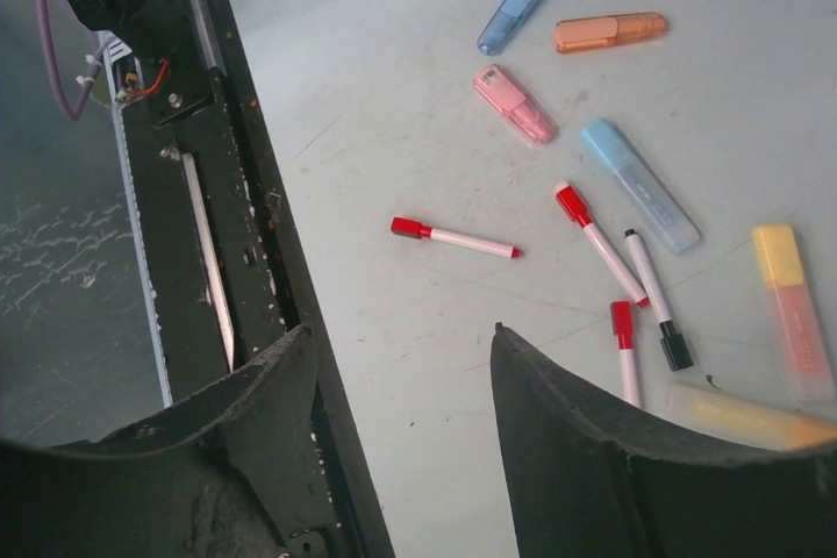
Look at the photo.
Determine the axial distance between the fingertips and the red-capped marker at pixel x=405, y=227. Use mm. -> 209 millimeters
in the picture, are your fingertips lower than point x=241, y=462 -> no
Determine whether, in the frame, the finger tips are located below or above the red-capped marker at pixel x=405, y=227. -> below
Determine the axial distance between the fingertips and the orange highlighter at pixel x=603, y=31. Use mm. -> 327 millimeters
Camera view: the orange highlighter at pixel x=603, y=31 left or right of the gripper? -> right
